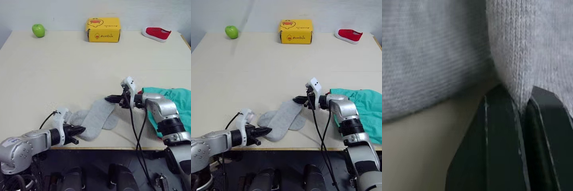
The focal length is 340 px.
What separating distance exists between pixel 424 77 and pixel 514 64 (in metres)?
0.023

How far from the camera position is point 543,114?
7.3 centimetres

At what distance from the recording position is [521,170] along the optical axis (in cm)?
6.3

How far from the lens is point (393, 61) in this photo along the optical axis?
0.265ft

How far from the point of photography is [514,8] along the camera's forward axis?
0.082 metres

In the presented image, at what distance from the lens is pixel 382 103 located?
0.081m

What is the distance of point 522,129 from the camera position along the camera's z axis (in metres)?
0.078

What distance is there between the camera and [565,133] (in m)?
0.069

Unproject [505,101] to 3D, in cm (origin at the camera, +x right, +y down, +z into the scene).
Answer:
(0.6, 0.1, 7.6)

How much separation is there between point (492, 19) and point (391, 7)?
0.082 feet

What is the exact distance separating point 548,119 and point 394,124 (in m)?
0.037

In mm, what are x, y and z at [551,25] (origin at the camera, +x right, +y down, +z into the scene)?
(24, -23, 108)

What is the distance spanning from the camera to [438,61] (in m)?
0.087

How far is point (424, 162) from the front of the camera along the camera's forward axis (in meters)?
0.087

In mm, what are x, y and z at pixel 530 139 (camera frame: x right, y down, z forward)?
(12, 9, 74)

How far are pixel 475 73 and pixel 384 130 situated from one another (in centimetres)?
2.8
